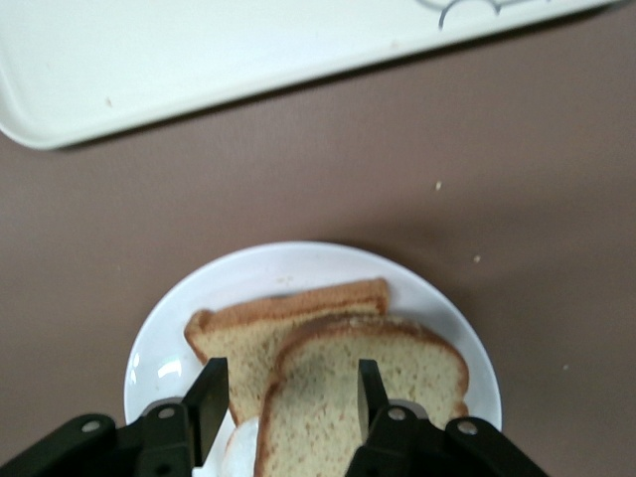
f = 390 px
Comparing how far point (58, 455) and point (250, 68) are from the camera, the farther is point (250, 68).
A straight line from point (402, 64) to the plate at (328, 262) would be 118mm long.
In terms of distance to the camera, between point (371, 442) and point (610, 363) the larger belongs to point (610, 363).
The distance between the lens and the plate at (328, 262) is 206mm.
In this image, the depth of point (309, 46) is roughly 213mm.
